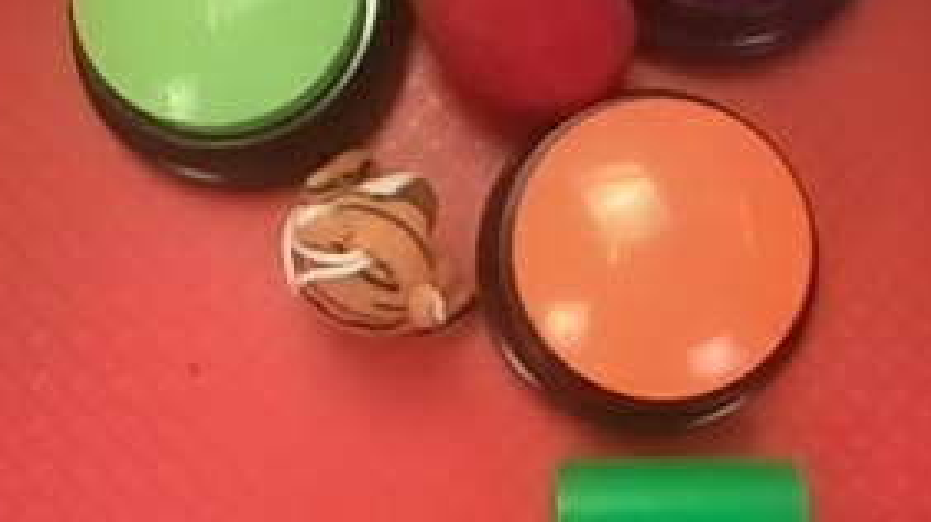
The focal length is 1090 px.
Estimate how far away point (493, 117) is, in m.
0.285
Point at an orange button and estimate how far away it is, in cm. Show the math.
Location: (652, 246)
Edge pixels: (510, 247), (813, 247)
Size in pixels = 813 - 510 = 303 px
Physical size ~ 7.2 cm
Depth = focal length * physical size / size in pixels = 1090 * 7.2 / 303 = 25.9 cm
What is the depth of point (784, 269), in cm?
25.7
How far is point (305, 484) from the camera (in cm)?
28.6
